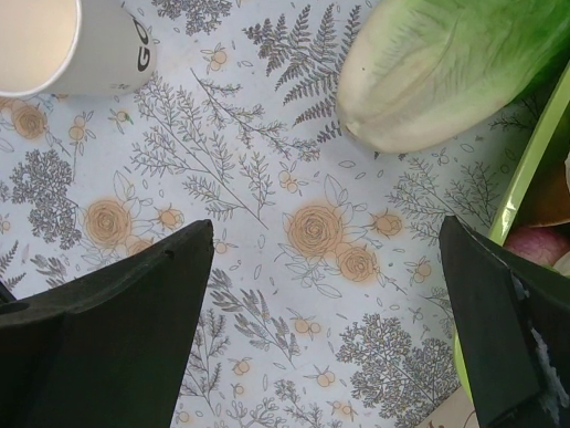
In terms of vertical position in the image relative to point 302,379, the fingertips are further up.
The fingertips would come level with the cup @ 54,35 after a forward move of 18.3 centimeters.
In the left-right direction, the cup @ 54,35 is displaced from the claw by 19.1 centimeters to the left.
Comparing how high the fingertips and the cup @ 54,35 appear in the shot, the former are lower.
